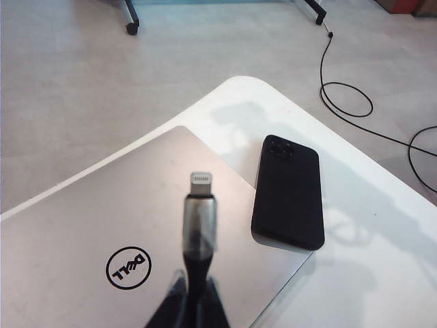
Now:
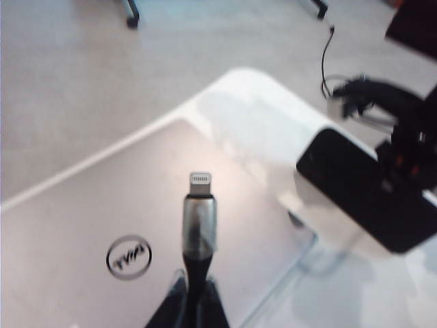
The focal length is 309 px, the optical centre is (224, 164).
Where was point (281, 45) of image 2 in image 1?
[280, 51]
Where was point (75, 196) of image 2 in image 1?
[74, 205]
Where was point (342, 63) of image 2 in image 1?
[341, 68]
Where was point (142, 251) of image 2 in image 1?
[141, 262]
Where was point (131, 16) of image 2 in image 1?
[130, 21]
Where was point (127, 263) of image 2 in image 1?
[127, 274]
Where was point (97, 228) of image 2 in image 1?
[96, 237]
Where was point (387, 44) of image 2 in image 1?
[385, 49]
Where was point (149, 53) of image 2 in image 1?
[148, 60]
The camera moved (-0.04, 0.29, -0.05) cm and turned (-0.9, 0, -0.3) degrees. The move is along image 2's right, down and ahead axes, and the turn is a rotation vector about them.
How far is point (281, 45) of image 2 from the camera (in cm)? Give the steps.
Same point in image 1: (280, 51)
Lens distortion: small
Without the rotation = (280, 51) rotated by (0.9, 0, 0.3) degrees = (281, 46)
Parallax in y = 46 - 45 = 1 px, too small to triangulate
Estimated depth ≈ 185.5 cm
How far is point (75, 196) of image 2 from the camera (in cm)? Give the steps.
Same point in image 1: (74, 205)
Lens distortion: small
Without the rotation = (74, 205) rotated by (0.9, 0, 0.3) degrees = (74, 199)
Parallax in y = 199 - 196 = 3 px, too small to triangulate
Estimated depth ≈ 31.3 cm
